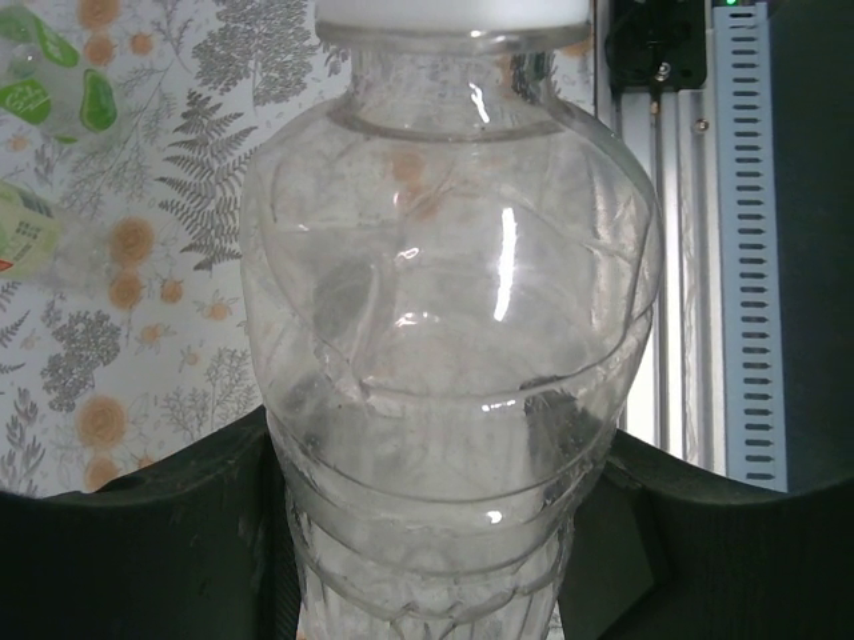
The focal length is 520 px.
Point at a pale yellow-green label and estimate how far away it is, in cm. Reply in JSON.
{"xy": [31, 232], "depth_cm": 33.1}
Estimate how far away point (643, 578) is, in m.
0.068
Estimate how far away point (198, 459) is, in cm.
8.2
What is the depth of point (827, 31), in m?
0.401
